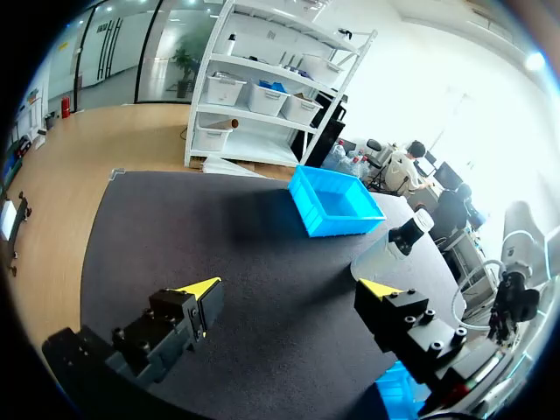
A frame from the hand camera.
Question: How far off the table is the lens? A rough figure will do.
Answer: roughly 28 centimetres

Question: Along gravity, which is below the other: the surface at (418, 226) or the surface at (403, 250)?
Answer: the surface at (403, 250)

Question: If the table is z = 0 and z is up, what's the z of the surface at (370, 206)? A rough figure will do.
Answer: roughly 6 centimetres

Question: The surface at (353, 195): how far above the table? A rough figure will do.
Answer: roughly 3 centimetres

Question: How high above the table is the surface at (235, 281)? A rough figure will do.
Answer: roughly 0 centimetres

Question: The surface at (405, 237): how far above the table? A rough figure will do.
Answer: roughly 14 centimetres

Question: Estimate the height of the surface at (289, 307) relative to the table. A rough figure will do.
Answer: roughly 0 centimetres

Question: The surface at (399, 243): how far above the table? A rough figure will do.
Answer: roughly 13 centimetres

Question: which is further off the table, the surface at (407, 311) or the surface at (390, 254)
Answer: the surface at (407, 311)

